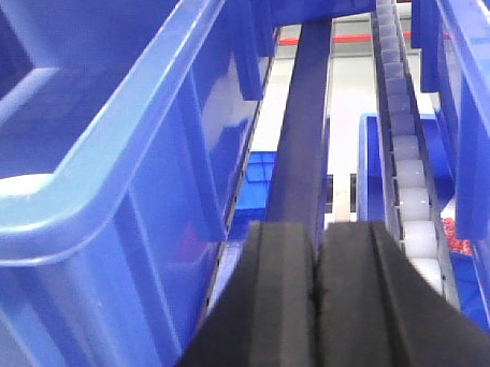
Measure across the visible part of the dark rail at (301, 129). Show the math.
Actual span: about 4.1 cm
Endpoints: (282, 128), (327, 131)
Span in pixels = sqrt((327 - 282)^2 + (131 - 128)^2) = 45 px
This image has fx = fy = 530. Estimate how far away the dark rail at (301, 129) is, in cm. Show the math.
Distance = focal length * actual span / span in pixels = 530 * 4.1 / 45 = 48.3 cm
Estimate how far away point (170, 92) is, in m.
0.238
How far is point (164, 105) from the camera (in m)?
0.231
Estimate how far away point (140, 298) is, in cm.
23.3
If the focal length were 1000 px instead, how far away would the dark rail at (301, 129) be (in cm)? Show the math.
Distance = focal length * actual span / span in pixels = 1000 * 4.1 / 45 = 91.1 cm
